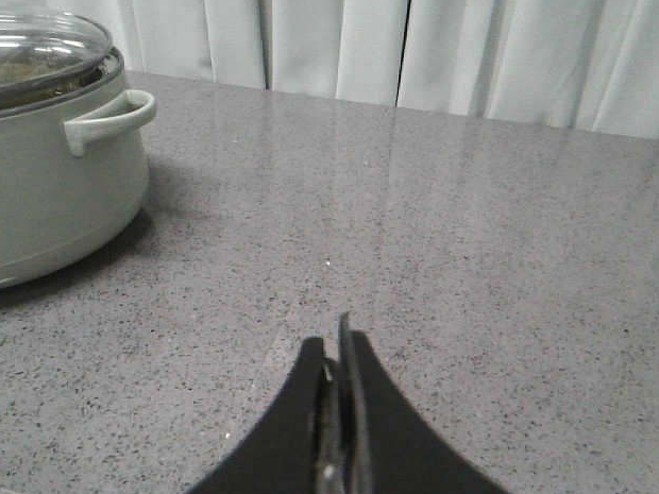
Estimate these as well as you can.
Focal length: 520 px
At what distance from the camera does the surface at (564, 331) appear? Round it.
approximately 0.38 m
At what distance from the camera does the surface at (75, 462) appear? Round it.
approximately 0.28 m
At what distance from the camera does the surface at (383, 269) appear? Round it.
approximately 0.43 m
